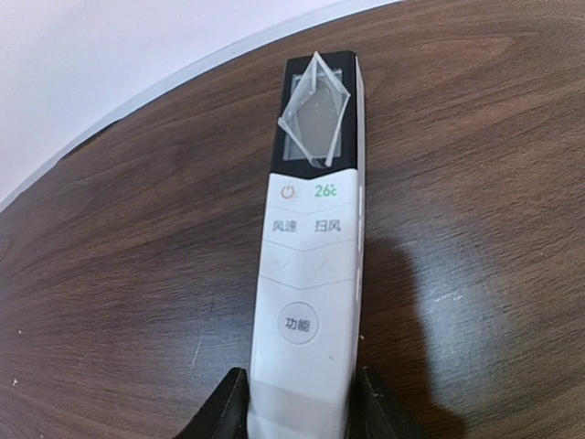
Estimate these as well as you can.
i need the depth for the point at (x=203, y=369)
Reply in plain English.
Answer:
From the viewpoint of this photo, the point at (x=203, y=369) is 115 mm away.
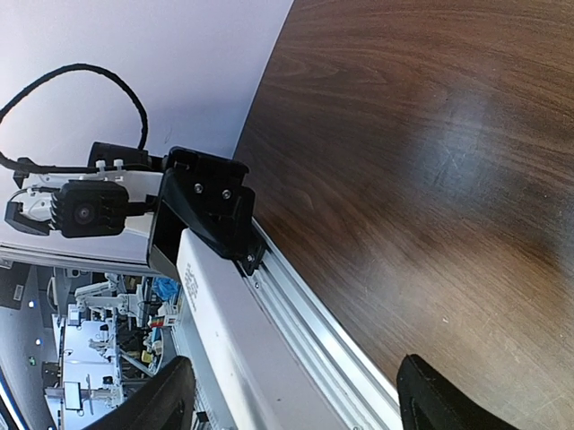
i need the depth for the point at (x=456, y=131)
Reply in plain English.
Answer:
From the viewpoint of this photo, the point at (x=456, y=131) is 244 mm away.
